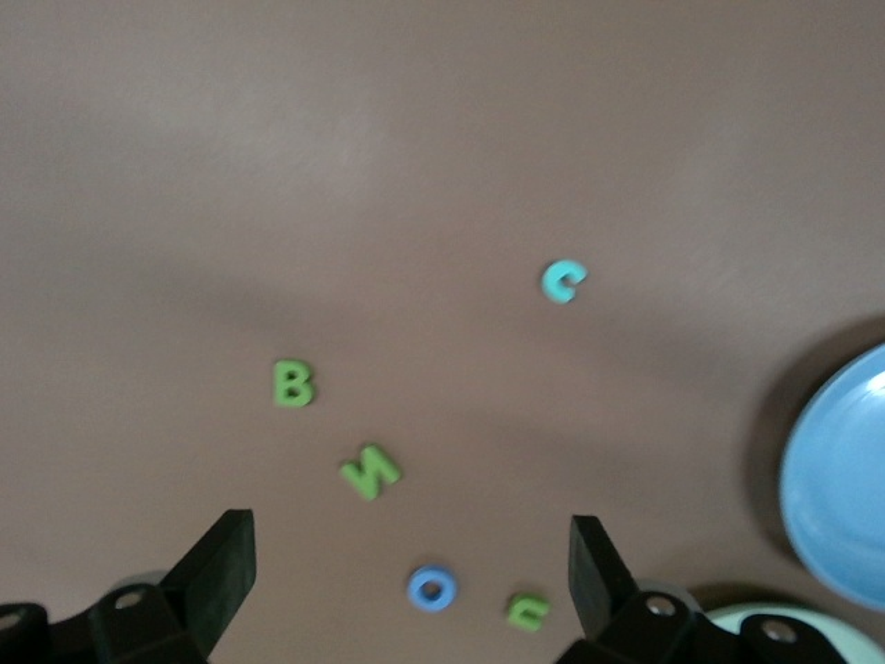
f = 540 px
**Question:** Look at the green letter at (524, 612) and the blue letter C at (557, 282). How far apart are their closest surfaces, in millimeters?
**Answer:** 217 mm

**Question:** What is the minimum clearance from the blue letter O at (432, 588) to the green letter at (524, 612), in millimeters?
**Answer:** 39 mm

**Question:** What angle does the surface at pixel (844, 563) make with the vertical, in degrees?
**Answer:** 61°

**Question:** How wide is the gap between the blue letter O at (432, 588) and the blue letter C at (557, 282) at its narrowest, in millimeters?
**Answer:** 210 mm

